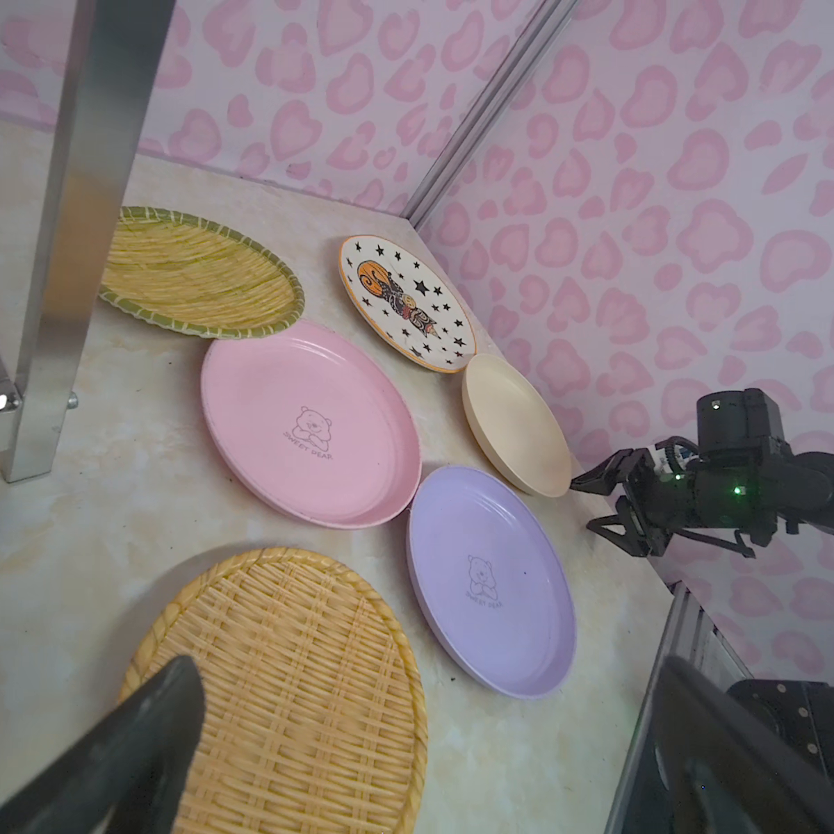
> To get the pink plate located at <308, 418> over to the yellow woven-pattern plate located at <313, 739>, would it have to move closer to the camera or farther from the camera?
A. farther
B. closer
B.
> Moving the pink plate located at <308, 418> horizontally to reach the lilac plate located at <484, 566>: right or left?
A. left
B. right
B.
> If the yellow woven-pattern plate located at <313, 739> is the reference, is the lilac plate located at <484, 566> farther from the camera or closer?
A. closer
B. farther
B.
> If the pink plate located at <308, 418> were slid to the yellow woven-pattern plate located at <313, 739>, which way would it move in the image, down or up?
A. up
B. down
B.
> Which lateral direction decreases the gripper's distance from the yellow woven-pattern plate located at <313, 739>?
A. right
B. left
B.
